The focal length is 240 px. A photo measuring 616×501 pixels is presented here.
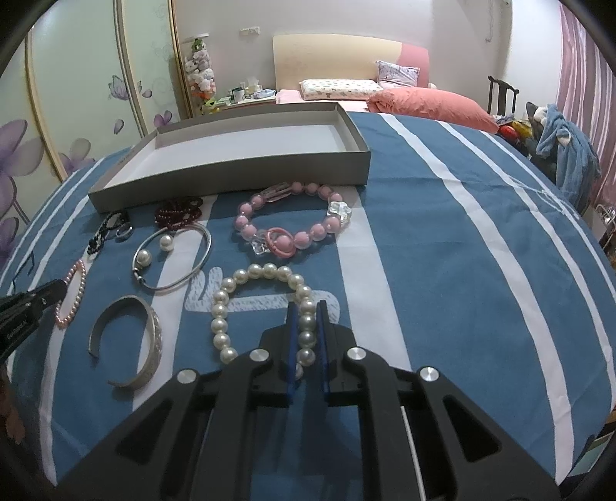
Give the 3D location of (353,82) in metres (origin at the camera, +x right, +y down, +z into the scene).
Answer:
(0.391, -1.414, 1.591)

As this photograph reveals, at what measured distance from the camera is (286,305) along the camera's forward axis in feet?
0.44

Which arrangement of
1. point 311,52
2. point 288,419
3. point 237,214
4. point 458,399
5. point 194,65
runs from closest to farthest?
point 458,399
point 288,419
point 237,214
point 194,65
point 311,52

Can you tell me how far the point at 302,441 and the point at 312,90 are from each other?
1897 mm

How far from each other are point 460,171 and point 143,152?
1.538ft

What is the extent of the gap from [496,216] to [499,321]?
12.5 cm

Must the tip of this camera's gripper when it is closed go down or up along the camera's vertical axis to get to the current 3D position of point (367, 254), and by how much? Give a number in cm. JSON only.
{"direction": "up", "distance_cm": 3.5}

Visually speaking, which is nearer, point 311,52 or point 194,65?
point 194,65

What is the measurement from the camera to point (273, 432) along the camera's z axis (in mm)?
87

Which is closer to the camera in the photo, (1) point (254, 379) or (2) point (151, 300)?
(1) point (254, 379)

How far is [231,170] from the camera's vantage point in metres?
0.19

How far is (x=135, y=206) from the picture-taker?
0.21 m

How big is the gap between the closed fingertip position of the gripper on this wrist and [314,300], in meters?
0.01

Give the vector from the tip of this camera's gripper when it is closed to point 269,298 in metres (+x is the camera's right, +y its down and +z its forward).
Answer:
(-0.023, -0.009, 0.008)

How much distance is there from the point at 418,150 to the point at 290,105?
0.670ft

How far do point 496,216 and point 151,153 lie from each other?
49.7cm

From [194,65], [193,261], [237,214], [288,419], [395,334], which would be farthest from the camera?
[194,65]

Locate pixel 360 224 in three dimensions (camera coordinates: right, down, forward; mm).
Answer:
(40, -20, 175)

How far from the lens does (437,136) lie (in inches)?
12.57

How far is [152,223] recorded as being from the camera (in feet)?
0.62

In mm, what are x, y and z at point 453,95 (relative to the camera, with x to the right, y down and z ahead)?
(845, -895, 943)

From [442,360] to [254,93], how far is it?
7.099ft

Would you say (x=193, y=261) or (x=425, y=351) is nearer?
(x=425, y=351)

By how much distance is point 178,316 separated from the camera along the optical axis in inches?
5.07

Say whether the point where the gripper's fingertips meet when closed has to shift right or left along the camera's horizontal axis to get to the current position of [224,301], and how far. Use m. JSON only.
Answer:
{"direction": "left", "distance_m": 0.051}

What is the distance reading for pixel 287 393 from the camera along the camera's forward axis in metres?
0.06

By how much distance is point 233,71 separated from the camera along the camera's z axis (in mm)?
1609
